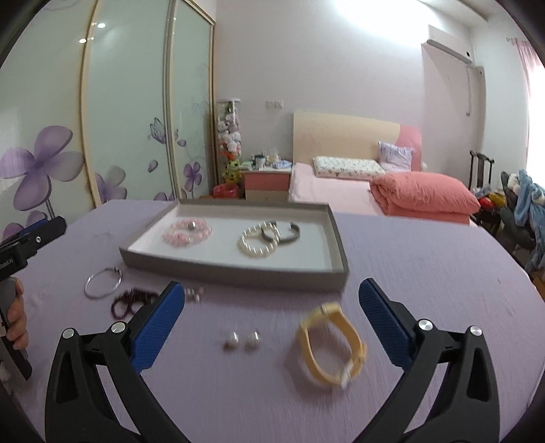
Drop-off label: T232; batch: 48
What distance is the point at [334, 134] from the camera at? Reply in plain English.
I'd say 2006 mm.

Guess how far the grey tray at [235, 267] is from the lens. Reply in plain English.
It's about 235 mm away.

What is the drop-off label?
The drop-off label is T232.

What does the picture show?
A bedroom with a table in front holding a shallow tray and several ring-shaped and small items, with a bed and a wardrobe behind.

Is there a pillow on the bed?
Yes, there is a pillow on the bed.

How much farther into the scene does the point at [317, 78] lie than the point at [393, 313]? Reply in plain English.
Just about 1748 mm.

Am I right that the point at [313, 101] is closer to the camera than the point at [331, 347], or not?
No.

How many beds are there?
There is one bed.

